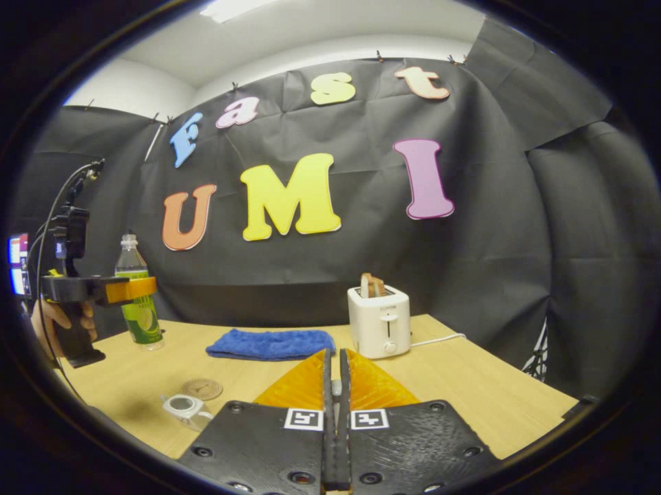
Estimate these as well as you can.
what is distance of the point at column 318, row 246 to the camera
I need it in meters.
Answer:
The depth is 0.700 meters.
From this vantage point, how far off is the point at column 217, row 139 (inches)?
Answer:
Looks like 33.9 inches.
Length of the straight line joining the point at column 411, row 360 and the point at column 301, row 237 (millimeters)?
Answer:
The distance is about 521 millimeters.
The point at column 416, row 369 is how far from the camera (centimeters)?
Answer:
Looks like 35.4 centimeters.
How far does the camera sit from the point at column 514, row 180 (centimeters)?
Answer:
The camera is 51.1 centimeters from the point at column 514, row 180.
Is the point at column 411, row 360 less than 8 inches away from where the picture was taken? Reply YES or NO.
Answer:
NO
